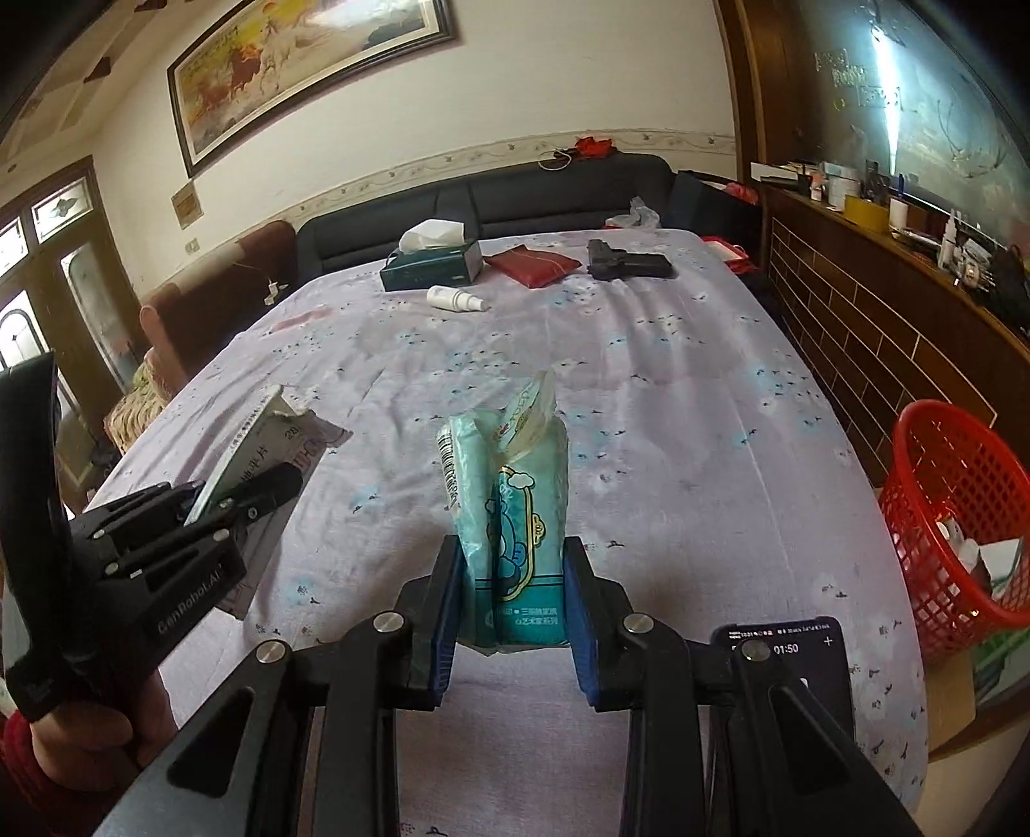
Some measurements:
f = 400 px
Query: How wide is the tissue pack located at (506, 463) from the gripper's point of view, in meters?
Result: I'd estimate 0.033 meters.
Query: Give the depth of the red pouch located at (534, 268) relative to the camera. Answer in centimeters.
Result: 51.3 centimeters or so.
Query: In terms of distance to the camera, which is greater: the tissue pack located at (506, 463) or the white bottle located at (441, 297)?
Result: Looks like the white bottle.
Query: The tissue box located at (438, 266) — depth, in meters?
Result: Somewhere near 0.531 meters.
